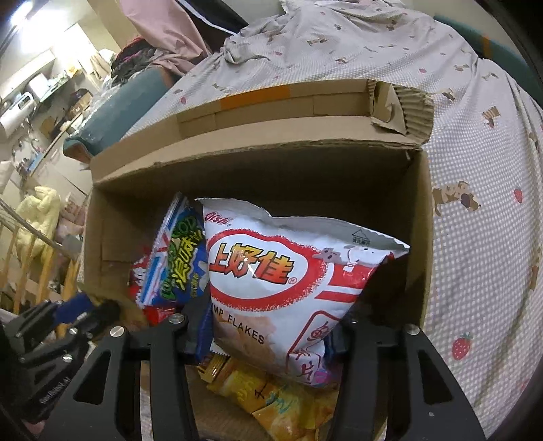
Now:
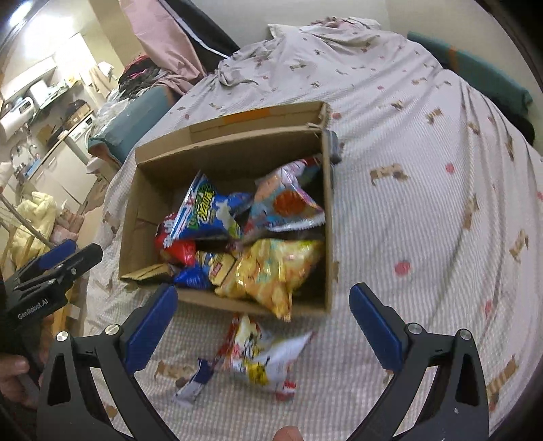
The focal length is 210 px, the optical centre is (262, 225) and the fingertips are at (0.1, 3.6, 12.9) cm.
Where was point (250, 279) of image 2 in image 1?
[257, 396]
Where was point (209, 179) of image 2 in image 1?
[192, 208]
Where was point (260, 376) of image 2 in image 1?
out of view
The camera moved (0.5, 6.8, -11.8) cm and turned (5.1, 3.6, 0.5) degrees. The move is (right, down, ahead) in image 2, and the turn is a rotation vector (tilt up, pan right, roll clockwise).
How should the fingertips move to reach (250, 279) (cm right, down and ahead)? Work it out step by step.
Match in image 1: (257, 396)
Lens distortion: too large to triangulate
Depth ≈ 21.3 cm
Right of the camera = (x - centre x) * depth / focal length = (250 - 262) * 21.3 / 210 = -1.2 cm
Down from the camera = (y - centre y) * depth / focal length = (279 - 225) * 21.3 / 210 = 5.5 cm
From the fingertips = (right, down, depth) - fingertips = (-1.2, 5.5, 21.3) - (0.1, 3.6, 12.9) = (-1.3, 1.9, 8.4) cm
Between the fingers? no
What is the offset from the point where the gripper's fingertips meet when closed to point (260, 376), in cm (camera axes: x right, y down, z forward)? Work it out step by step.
Match in image 1: out of view, so can't triangulate
Depth ≈ 16.0 cm
Right of the camera ≈ -0.3 cm
Down from the camera ≈ 14.2 cm
From the fingertips = (right, down, depth) - fingertips = (-0.3, 14.2, 16.0) - (0.1, 3.6, 12.9) = (-0.4, 10.6, 3.1) cm
Between the fingers? no
